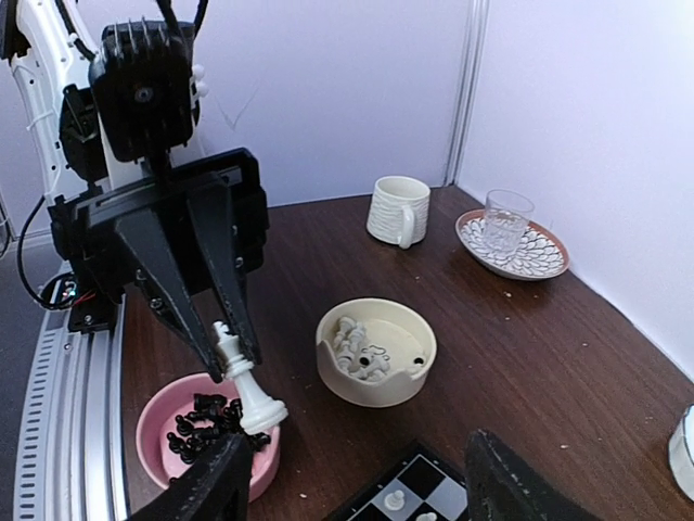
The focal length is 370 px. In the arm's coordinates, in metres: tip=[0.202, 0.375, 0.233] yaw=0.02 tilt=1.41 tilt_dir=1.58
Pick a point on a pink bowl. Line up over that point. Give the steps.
Pink bowl: pixel (171, 401)
Where the gripper would land: below the picture
Error right in the picture: about -0.159 m
Error up in the picture: about 0.130 m
Picture right, in the arm's axes = (cos(yaw), sin(yaw)) = (cos(0.02), sin(0.02)) = (1.000, 0.020)
Picture up, in the arm's axes = (-sin(yaw), cos(yaw)) = (-0.020, 1.000)
Move = error right * picture right + error up * picture up = -0.159 * (1.000, 0.020) + 0.130 * (-0.020, 1.000) = (-0.162, 0.127) m
New position = tip + move = (0.202, 0.375) + (-0.162, 0.127) = (0.040, 0.502) m
Length of the move = sqrt((-0.162)^2 + 0.127^2) = 0.206 m
Lined up before moving (within 0.02 m)? 0.206 >= 0.02, so no
